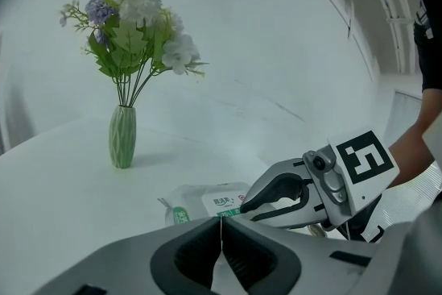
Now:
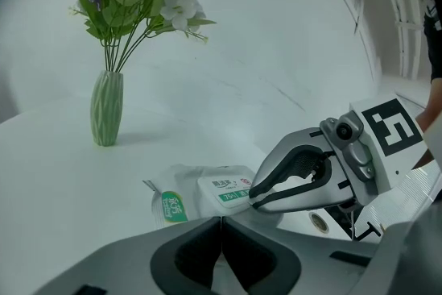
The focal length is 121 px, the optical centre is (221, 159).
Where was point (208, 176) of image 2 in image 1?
[210, 193]
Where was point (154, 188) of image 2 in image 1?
[167, 204]
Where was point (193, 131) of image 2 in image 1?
[198, 150]
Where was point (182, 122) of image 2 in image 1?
[188, 141]
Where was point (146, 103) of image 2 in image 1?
[155, 125]
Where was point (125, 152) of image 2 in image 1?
[140, 173]
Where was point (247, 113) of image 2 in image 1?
[248, 129]
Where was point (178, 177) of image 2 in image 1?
[185, 196]
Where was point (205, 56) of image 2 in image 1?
[206, 79]
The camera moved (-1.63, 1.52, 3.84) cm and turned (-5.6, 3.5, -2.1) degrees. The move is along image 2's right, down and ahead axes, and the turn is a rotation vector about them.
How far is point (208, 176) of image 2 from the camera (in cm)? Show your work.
Match in image 1: (210, 193)
Lens distortion: small
Without the rotation = (210, 193) rotated by (5.6, -3.5, 2.1) degrees = (202, 180)
Parallax in x = 202 − 208 = -6 px, too small to triangulate
Depth ≈ 15.8 cm
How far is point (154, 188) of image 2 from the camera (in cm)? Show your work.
Match in image 1: (167, 204)
Lens distortion: too large to triangulate
Depth ≈ 13.2 cm
